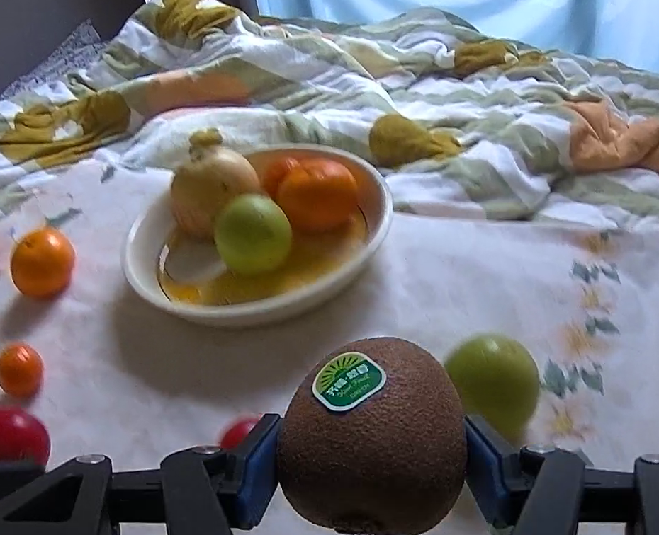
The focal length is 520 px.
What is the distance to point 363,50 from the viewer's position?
42.57 inches

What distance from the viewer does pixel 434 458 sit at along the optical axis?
109 millimetres

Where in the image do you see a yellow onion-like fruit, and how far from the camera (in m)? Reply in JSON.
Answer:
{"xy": [213, 187], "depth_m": 0.373}

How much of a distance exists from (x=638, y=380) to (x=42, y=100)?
1.293 m

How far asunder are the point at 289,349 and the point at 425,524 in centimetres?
21.4

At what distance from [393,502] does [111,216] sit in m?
0.439

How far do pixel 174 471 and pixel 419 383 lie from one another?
0.059 meters

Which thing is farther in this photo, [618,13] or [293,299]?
[618,13]

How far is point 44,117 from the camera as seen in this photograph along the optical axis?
106.4cm

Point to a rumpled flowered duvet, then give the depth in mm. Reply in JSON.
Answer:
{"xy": [504, 99], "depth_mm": 928}

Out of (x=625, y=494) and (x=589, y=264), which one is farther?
(x=589, y=264)

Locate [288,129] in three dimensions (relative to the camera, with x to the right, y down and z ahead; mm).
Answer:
(-70, -233, 870)

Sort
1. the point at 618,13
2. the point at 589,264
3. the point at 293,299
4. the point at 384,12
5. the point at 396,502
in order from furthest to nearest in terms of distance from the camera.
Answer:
the point at 384,12 > the point at 618,13 > the point at 589,264 > the point at 293,299 > the point at 396,502

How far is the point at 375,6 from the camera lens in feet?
4.965

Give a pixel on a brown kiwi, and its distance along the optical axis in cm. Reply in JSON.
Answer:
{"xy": [373, 439], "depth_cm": 10.9}

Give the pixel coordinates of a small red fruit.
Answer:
(239,432)

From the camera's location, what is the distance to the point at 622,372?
0.872 ft

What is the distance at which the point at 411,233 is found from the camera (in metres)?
0.392

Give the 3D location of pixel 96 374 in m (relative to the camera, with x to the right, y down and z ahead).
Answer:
(-0.158, 0.069, 0.325)

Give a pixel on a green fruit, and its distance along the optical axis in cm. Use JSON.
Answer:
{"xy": [252, 233], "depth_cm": 33.8}

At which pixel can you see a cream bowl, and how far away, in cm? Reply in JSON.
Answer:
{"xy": [249, 315], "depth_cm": 30.1}

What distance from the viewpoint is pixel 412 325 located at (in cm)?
32.0

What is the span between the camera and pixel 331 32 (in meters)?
1.336
